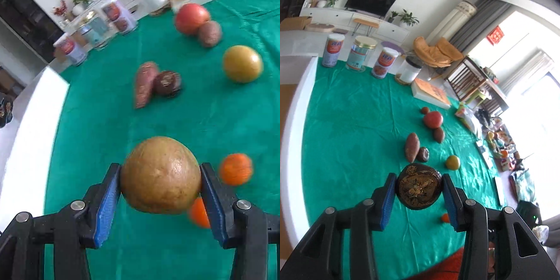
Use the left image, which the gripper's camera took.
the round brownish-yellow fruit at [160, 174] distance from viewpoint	9.4 centimeters.
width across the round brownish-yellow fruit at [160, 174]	4.4 centimeters.
